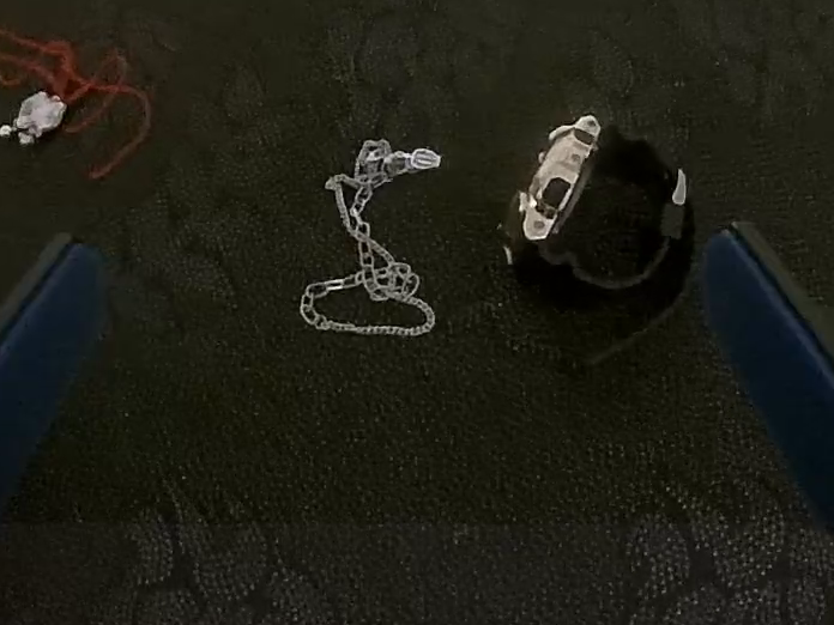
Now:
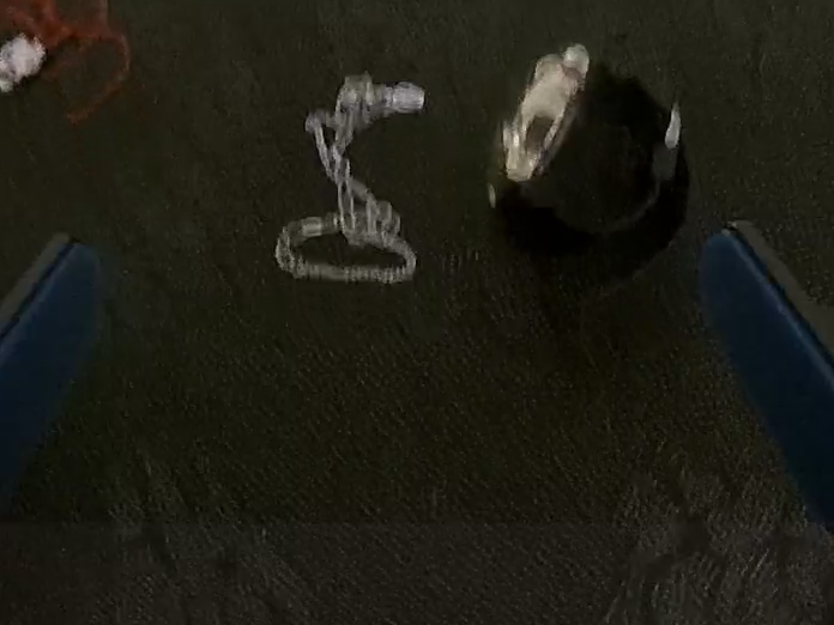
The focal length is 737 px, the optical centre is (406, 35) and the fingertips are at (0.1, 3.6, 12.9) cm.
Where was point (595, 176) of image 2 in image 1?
[607, 233]
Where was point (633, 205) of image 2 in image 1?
[643, 261]
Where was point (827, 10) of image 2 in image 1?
[825, 52]
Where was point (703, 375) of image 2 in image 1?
[710, 418]
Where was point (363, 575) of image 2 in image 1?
[388, 610]
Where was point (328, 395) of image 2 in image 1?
[352, 441]
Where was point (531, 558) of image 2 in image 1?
[547, 593]
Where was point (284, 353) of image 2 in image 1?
[308, 396]
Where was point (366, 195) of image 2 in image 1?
[386, 255]
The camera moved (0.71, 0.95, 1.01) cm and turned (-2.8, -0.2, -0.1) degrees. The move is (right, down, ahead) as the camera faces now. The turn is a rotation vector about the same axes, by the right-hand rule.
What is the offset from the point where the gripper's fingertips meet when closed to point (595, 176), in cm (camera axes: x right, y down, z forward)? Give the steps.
In image 1: (607, 233)
Lens distortion: too large to triangulate
Depth by eye ≈ 22.3 cm
Right of the camera ≈ 5.9 cm
Down from the camera ≈ 4.4 cm
Offset = (right, down, depth) - fingertips = (5.9, 4.4, 22.3) - (0.1, 3.6, 12.9) = (5.8, 0.8, 9.4) cm
Would closing now pinch that exact spot? no
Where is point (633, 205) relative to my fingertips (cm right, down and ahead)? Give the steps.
In image 1: (643, 261)
Lens distortion: too large to triangulate
Depth by eye ≈ 21.7 cm
Right of the camera ≈ 7.0 cm
Down from the camera ≈ 5.3 cm
Offset = (right, down, depth) - fingertips = (7.0, 5.3, 21.7) - (0.1, 3.6, 12.9) = (6.9, 1.7, 8.8) cm
Would closing now pinch that exact spot? no
